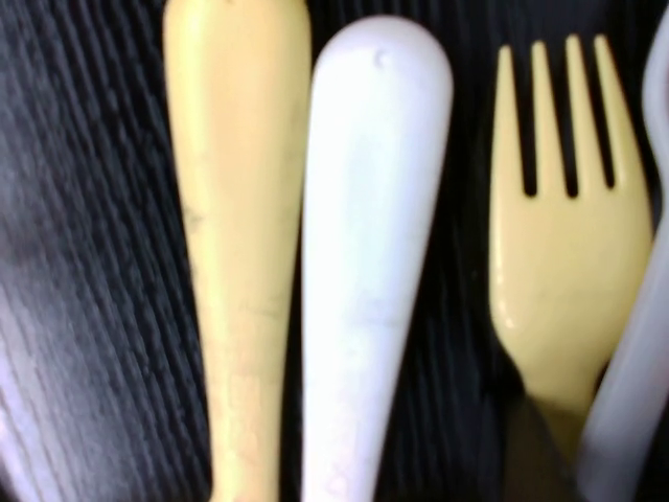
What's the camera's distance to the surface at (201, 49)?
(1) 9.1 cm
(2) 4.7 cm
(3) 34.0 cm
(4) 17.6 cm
1
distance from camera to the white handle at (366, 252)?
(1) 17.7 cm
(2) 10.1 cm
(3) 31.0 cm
2
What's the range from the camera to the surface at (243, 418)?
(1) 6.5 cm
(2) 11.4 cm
2
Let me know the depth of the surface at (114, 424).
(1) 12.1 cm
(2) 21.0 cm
1
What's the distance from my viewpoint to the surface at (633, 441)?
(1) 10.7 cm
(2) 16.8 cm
1
